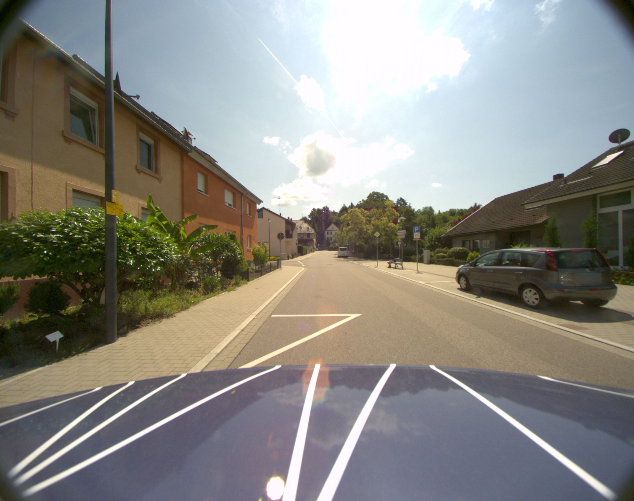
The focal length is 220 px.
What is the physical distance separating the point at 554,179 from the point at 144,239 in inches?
1239

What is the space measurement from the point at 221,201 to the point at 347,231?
30.5 m

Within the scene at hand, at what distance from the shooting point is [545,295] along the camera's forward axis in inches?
208

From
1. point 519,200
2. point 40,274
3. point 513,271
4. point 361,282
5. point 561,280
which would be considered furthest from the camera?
point 519,200

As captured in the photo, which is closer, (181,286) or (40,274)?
(40,274)

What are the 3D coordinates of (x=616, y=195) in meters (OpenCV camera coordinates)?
(15.38, -2.98, 11.50)

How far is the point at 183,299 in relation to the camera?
6.89m

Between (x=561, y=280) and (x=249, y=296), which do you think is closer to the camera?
(x=561, y=280)

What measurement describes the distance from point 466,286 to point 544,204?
11663 mm

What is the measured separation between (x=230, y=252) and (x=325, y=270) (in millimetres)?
10784

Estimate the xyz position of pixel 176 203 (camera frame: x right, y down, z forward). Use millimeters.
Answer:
(-6733, -2367, 10602)

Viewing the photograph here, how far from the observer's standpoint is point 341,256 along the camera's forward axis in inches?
1738

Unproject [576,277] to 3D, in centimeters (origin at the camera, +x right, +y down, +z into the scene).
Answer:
(592, 56, 510)

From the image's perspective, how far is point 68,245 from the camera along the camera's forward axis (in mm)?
3578

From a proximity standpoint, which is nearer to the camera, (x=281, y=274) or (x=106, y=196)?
(x=106, y=196)

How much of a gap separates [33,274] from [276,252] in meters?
36.9

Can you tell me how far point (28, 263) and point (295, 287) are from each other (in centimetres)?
792

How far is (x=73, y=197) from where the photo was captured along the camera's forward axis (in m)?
6.39

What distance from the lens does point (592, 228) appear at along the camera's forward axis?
10.4 m

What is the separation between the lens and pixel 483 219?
917 inches

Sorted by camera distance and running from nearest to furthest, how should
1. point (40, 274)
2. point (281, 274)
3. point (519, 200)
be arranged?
point (40, 274), point (281, 274), point (519, 200)

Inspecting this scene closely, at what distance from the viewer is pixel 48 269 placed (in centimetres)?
338

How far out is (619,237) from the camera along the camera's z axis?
11377mm
